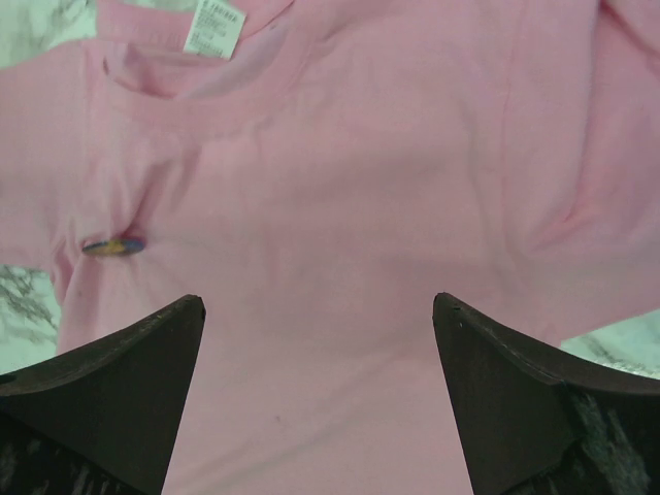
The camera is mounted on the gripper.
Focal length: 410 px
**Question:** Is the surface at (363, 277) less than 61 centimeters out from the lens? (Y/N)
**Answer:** Y

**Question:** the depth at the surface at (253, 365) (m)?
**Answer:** 0.309 meters

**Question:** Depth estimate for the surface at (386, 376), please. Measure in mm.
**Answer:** 270 millimeters

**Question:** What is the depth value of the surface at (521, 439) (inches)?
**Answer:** 3.1 inches

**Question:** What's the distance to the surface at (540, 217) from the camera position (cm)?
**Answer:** 22.4 centimeters

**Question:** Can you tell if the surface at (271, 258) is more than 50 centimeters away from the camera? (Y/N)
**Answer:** N

